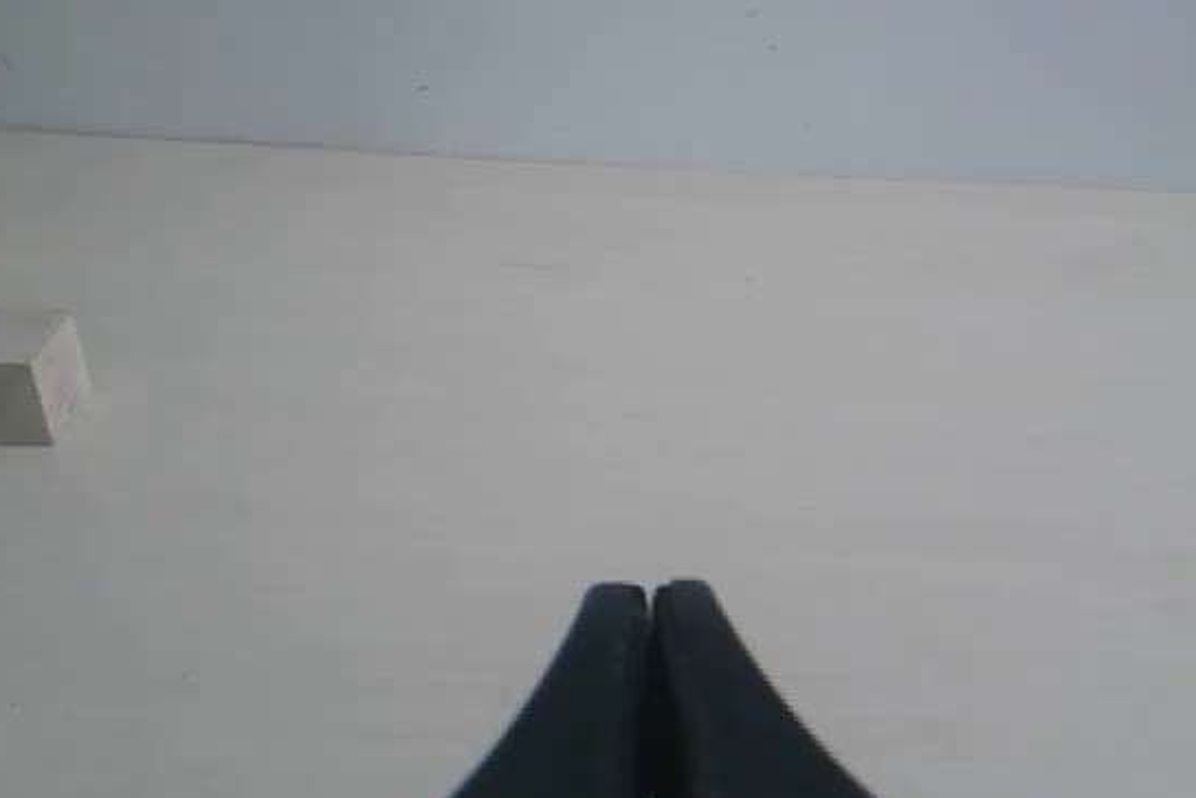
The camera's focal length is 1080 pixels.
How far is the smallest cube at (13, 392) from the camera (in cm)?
41.9
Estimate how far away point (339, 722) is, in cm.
32.4
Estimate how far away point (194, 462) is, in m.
0.419
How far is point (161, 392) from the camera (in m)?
0.456
